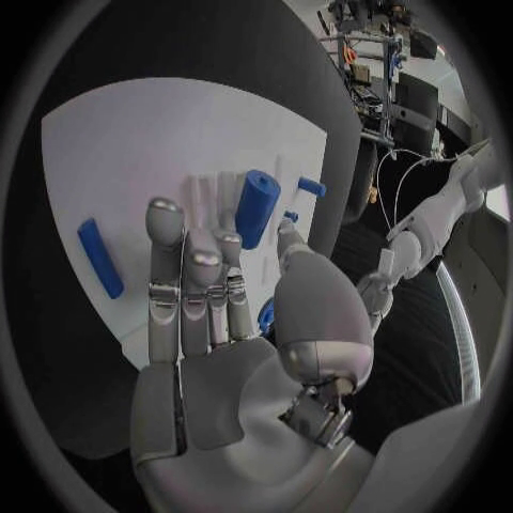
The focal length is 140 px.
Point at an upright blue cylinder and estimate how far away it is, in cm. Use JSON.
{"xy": [257, 208], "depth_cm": 12.4}
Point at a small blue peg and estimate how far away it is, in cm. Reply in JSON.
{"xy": [312, 187], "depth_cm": 19.0}
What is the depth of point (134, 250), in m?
0.094
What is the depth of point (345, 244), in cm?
167.5
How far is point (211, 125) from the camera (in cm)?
10.0
